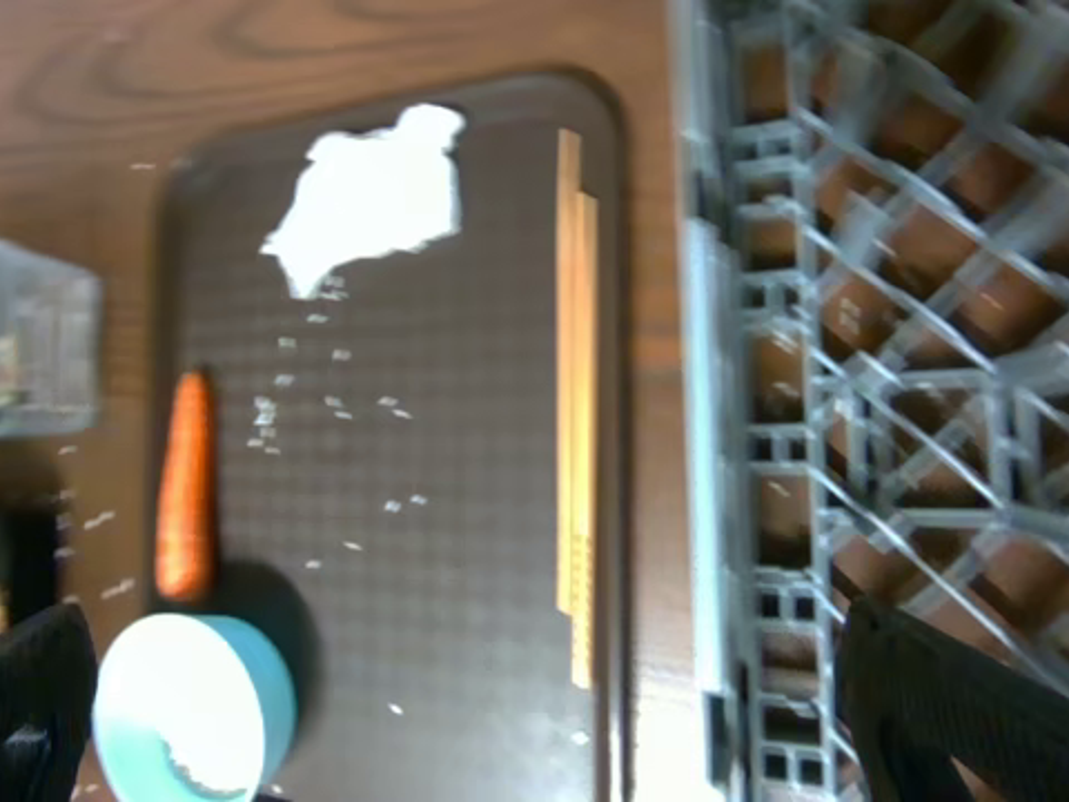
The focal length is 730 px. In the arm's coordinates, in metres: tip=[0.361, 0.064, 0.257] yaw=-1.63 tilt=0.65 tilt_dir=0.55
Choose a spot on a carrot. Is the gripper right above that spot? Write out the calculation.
Carrot: pixel (188, 482)
Going straight down, the gripper lands at: (697, 521)
Gap right in the picture ≈ -0.289 m
Gap up in the picture ≈ 0.013 m
Picture right, in the arm's axes = (cos(yaw), sin(yaw)) = (cos(-1.63), sin(-1.63)) = (-0.059, -0.998)
Picture up, in the arm's axes = (-sin(yaw), cos(yaw)) = (0.998, -0.059)
Move = gap right × picture right + gap up × picture up = -0.289 × (-0.059, -0.998) + 0.013 × (0.998, -0.059) = (0.030, 0.288) m
Goal = tip + move = (0.361, 0.064) + (0.030, 0.288) = (0.391, 0.352) m
Distance to move = √(0.030² + 0.288²) = 0.290 m
Lined up (within 0.02 m)? 0.290 ≥ 0.02, so no
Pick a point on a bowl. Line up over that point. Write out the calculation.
Bowl: pixel (197, 705)
Going straight down, the gripper lands at: (697, 521)
Gap right in the picture ≈ -0.281 m
Gap up in the picture ≈ -0.117 m
Picture right, in the arm's axes = (cos(yaw), sin(yaw)) = (cos(-1.63), sin(-1.63)) = (-0.059, -0.998)
Picture up, in the arm's axes = (-sin(yaw), cos(yaw)) = (0.998, -0.059)
Move = gap right × picture right + gap up × picture up = -0.281 × (-0.059, -0.998) + (-0.117) × (0.998, -0.059) = (-0.100, 0.287) m
Goal = tip + move = (0.361, 0.064) + (-0.100, 0.287) = (0.261, 0.351) m
Distance to move = √((-0.100)² + 0.287²) = 0.304 m
Lined up before the move (within 0.02 m)? 0.304 ≥ 0.02, so no
